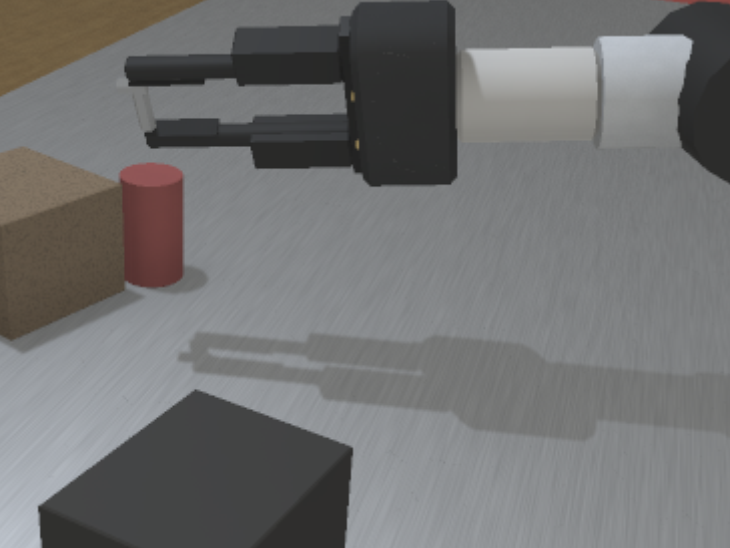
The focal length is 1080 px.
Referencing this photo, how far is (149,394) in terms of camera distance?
1.932 ft

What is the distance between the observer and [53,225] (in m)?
0.626

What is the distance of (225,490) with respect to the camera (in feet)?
1.252

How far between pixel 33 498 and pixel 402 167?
0.250m

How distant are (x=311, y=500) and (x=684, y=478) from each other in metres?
0.247

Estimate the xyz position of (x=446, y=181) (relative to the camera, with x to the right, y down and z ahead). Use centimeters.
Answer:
(4.5, -5.1, 59.2)

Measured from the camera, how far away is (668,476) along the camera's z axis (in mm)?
552

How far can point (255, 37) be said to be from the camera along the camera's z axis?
55.4 cm

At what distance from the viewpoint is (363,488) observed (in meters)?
0.527

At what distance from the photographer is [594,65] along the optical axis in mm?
547

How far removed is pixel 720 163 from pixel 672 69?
0.053 m

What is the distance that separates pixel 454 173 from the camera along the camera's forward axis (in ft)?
1.935

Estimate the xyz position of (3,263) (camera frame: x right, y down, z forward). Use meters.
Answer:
(-0.201, -0.006, 0.607)

